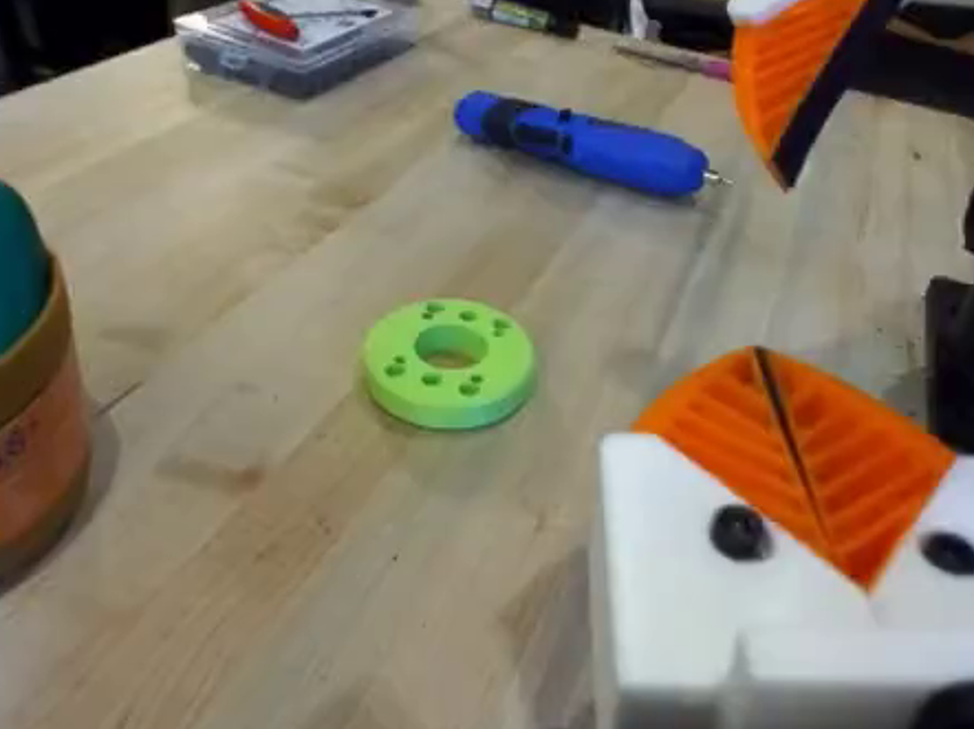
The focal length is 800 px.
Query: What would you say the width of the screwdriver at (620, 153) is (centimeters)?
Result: approx. 4.1 cm
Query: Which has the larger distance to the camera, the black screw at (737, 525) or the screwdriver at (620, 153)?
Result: the screwdriver
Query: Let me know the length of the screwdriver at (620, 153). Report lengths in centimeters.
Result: approx. 22.2 cm
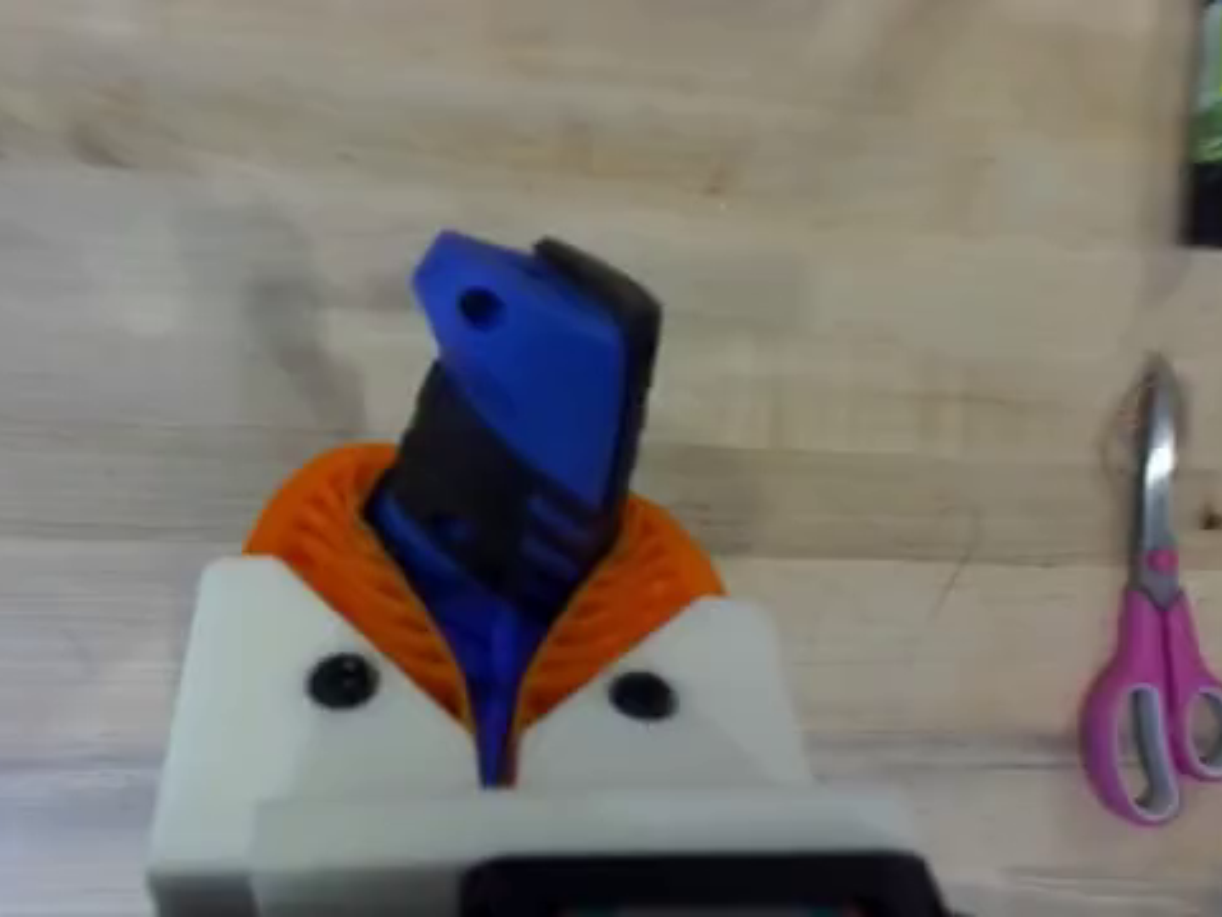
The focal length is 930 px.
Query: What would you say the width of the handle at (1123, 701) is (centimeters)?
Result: approx. 3.7 cm
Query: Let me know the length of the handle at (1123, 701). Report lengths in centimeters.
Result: approx. 8.5 cm
